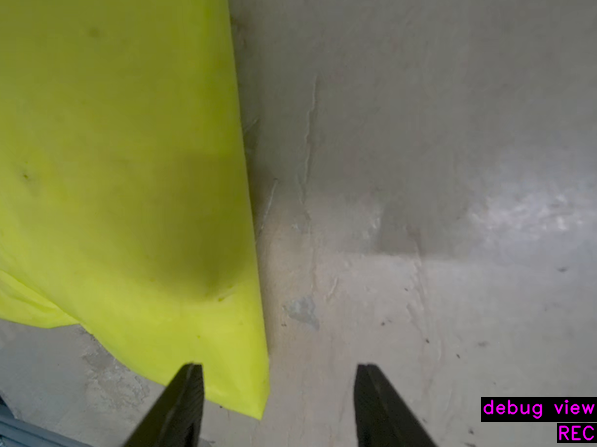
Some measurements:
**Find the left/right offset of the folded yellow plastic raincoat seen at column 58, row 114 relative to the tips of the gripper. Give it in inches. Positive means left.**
+2.8

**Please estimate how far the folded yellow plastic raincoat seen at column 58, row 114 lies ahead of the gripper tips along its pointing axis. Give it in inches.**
1.6

